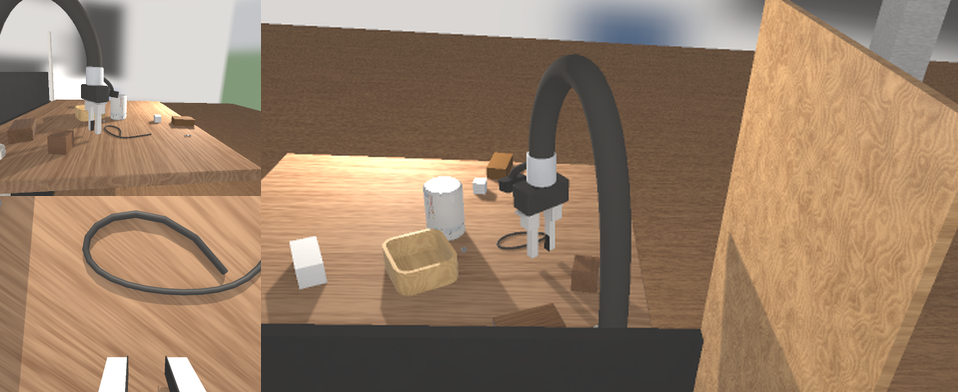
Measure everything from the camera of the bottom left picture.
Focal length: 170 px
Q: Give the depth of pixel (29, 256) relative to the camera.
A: 11.9cm
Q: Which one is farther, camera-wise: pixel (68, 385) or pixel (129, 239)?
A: pixel (68, 385)
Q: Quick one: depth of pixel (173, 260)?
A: 11.9cm
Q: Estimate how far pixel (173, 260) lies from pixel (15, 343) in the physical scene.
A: 13.8cm
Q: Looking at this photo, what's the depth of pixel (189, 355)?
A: 13.5cm
